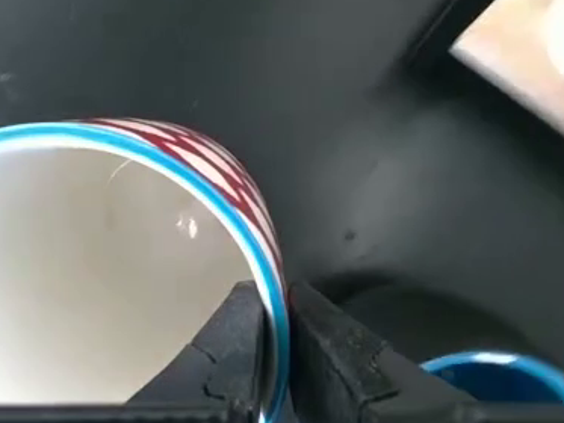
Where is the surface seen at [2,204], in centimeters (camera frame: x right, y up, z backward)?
(-6.9, 0.2, -11.4)

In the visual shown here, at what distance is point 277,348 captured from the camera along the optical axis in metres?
0.091

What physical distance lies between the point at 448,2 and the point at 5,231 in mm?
250

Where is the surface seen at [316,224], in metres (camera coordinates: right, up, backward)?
(0.017, -0.007, -0.256)

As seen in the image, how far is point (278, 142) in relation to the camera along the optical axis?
256 millimetres

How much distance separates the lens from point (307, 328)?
8.2 centimetres

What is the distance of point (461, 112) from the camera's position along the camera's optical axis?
0.874ft

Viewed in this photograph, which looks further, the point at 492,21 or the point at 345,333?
the point at 492,21

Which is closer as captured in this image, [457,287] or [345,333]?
[345,333]

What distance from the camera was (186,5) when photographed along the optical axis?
25.3 centimetres

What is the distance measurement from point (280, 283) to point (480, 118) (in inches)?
8.34

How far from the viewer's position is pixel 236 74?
255 mm

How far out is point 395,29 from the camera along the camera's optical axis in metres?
0.267

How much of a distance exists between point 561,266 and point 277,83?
0.573ft

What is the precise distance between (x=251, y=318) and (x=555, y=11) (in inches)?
8.45

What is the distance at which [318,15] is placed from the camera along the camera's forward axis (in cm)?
26.2

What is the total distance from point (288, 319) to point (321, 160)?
173 mm

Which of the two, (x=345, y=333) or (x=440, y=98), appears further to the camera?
(x=440, y=98)

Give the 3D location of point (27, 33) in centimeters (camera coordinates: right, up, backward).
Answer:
(-13.4, 9.4, -24.5)

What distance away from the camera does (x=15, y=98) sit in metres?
0.244

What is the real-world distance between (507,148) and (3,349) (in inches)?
9.83
